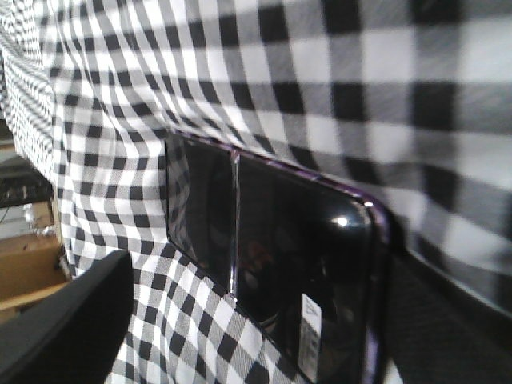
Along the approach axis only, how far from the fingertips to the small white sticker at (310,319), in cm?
1.0 cm
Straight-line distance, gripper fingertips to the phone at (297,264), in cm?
2.4 cm
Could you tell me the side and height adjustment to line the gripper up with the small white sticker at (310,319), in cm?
1.8 cm right, then 2.4 cm down
